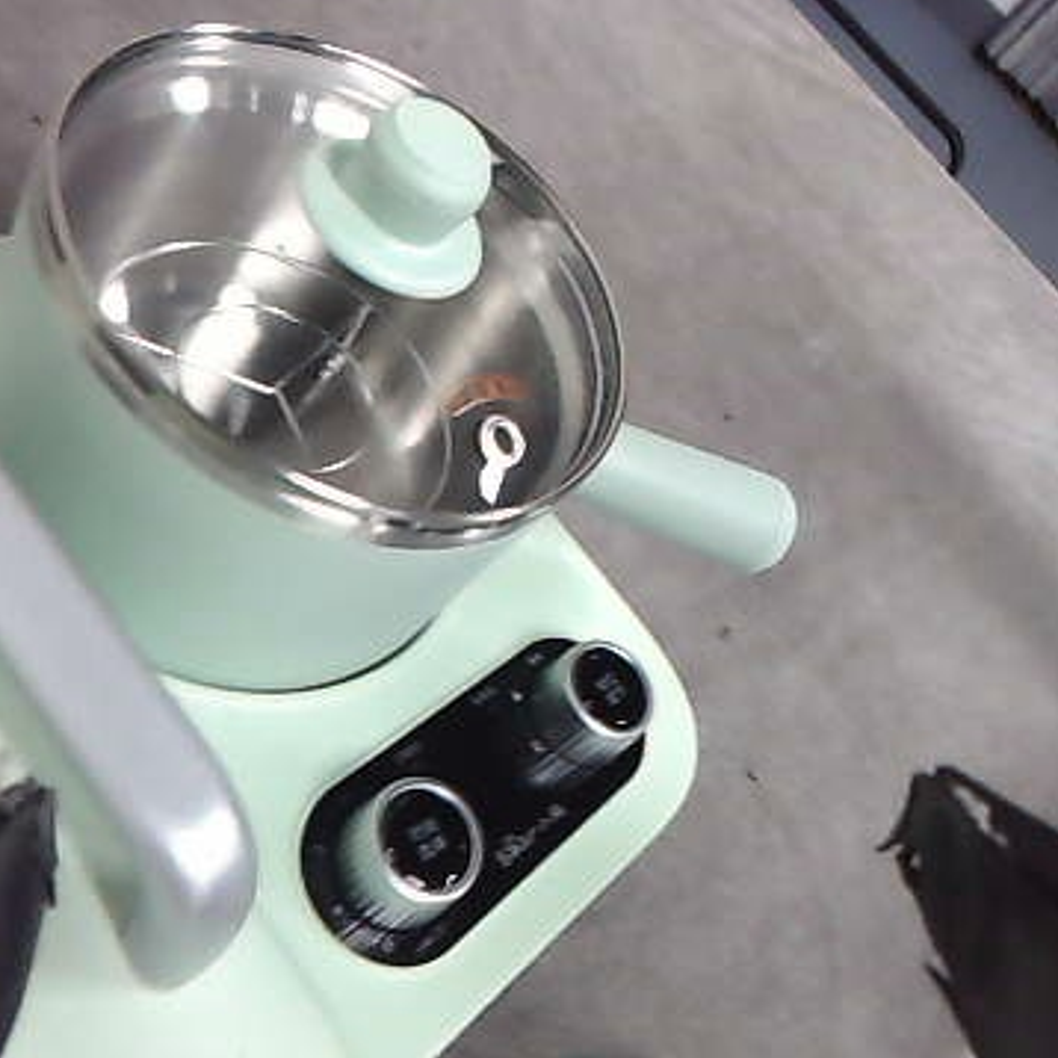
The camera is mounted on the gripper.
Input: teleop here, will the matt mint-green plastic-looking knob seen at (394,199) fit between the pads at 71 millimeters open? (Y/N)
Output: Y
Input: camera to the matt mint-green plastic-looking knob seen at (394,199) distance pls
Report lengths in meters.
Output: Approx. 0.306 meters
